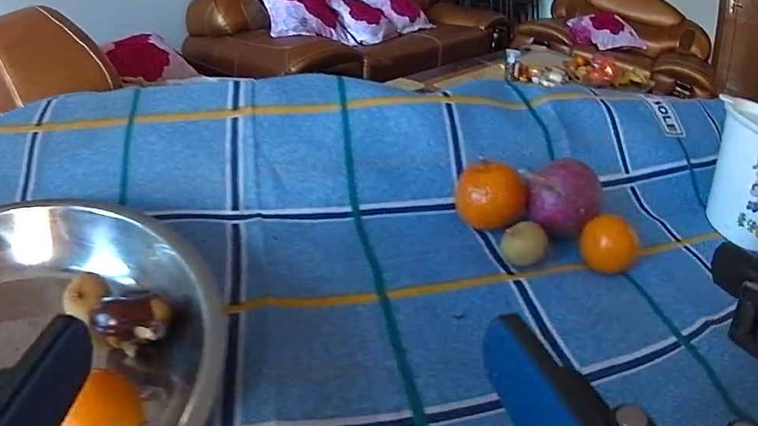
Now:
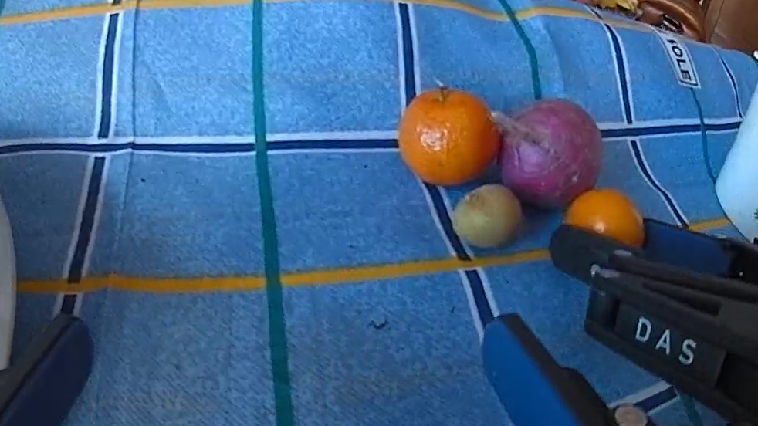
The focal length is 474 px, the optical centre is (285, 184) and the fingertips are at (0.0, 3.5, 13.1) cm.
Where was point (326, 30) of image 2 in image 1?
[395, 127]
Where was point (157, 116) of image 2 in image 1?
[276, 193]
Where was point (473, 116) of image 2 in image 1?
[507, 177]
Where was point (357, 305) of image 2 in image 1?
[442, 305]
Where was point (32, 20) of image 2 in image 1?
[166, 120]
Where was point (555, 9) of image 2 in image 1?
[561, 94]
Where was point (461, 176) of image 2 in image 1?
[501, 219]
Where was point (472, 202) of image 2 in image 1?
[512, 234]
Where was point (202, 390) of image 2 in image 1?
[346, 362]
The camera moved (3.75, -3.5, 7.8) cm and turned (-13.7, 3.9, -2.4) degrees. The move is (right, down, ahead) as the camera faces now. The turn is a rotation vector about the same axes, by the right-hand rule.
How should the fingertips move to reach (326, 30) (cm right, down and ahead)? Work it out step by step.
Match in image 1: (395, 127)
Lens distortion: small
Without the rotation = (395, 127) rotated by (13.7, -3.9, 2.4) degrees = (372, 12)
Shift in x = 372 - 326 = 46 px
Pixels from centre = 372 - 285 = 87 px
Depth = (focal length * move right - pixels from centre * move ahead) / shift = (474 * 3.75 - 87 * 7.8) / 46 = (1777.5 - 678.6) / 46 = 1098.9 / 46 = 23.9 cm
Right of the camera ~ 2.1 cm
Down from the camera ~ -8.1 cm
From the fingertips = (right, down, depth) - fingertips = (2.1, -8.1, 23.9) - (0.0, 3.5, 13.1) = (2.1, -11.6, 10.8) cm
Is that point where the fingertips would close? no
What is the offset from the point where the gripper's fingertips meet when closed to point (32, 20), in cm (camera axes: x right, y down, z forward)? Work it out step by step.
Match in image 1: (166, 120)
Lens distortion: too large to triangulate
Estimated depth ~ 22.7 cm
Right of the camera ~ -14.2 cm
Down from the camera ~ -9.2 cm
From the fingertips = (right, down, depth) - fingertips = (-14.2, -9.2, 22.7) - (0.0, 3.5, 13.1) = (-14.2, -12.7, 9.6) cm
Is that point where the fingertips would close? no
